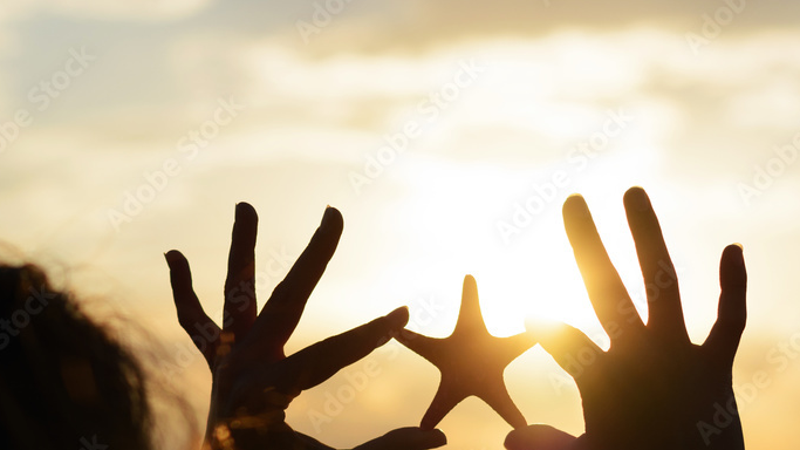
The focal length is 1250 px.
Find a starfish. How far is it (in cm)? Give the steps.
Location: (470, 361)
Edge pixels: (464, 278), (512, 425)
Size in pixels = √((512 − 464)² + (425 − 278)²) = 155 px
True size ≈ 8.0 cm
Distance = focal length × true size / size in pixels = 1250 × 8.0 / 155 = 64.5 cm
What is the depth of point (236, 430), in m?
0.440
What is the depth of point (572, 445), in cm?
46.0
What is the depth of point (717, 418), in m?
0.447
